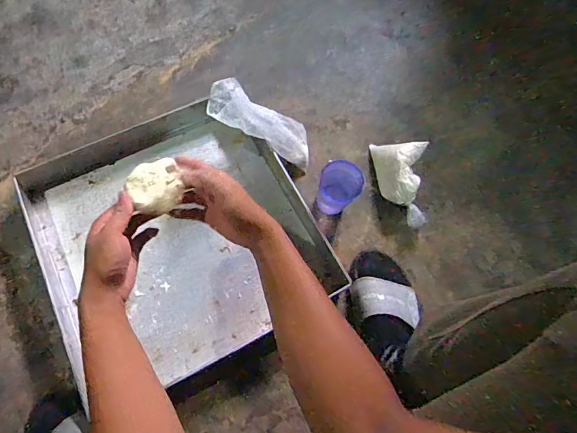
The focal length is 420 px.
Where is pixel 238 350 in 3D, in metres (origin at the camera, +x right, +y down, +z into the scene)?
(-0.087, 0.220, 0.710)

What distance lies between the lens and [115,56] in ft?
2.892

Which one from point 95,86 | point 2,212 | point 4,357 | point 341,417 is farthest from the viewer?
point 95,86

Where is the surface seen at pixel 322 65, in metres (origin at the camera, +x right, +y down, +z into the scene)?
(0.072, -0.338, 0.910)

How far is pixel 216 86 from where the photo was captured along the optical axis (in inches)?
28.79

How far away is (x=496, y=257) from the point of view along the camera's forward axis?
32.86 inches

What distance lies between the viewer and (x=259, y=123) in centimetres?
75.8

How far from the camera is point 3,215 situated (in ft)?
2.410

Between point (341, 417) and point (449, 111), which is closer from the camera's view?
point (341, 417)

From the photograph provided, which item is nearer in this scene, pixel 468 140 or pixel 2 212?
pixel 2 212

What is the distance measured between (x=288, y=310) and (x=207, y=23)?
760mm

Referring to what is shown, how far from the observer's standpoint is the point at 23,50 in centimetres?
85.8

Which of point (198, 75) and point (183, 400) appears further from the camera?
point (198, 75)

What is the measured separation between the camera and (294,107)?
2.875 ft

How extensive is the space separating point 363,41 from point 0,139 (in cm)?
82.2

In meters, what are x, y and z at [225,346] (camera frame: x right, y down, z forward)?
(-0.109, 0.214, 0.710)

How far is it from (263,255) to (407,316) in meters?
0.316

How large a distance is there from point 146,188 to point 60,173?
37.1 centimetres

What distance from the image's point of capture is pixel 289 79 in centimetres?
88.9

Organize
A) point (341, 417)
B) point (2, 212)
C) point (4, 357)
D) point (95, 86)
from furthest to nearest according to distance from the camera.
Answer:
point (95, 86) > point (2, 212) > point (4, 357) > point (341, 417)

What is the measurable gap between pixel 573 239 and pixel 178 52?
88.7 centimetres

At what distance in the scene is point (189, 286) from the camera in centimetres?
73.6

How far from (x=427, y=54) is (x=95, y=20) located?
0.771 meters
